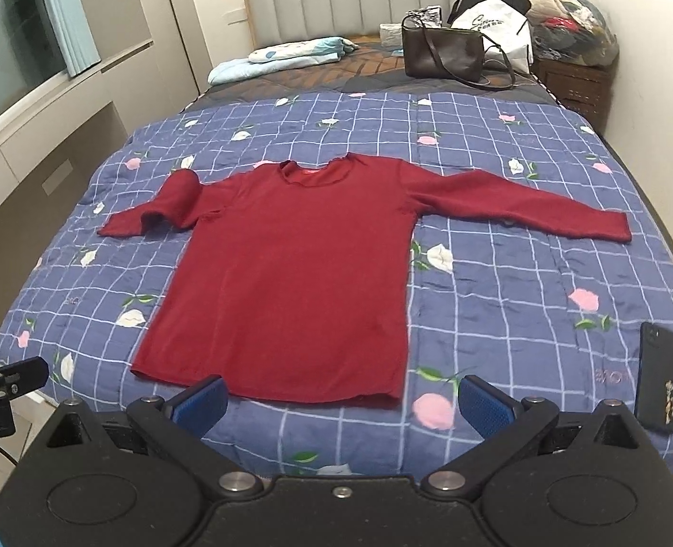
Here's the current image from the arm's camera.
| larger camera distance point <476, 345> or point <65, 276> | Point <65, 276> |
| point <538, 388>-to-point <614, 244> depth gap | 12.5 centimetres |
| point <141, 92> depth from viewpoint | 152.9 centimetres |
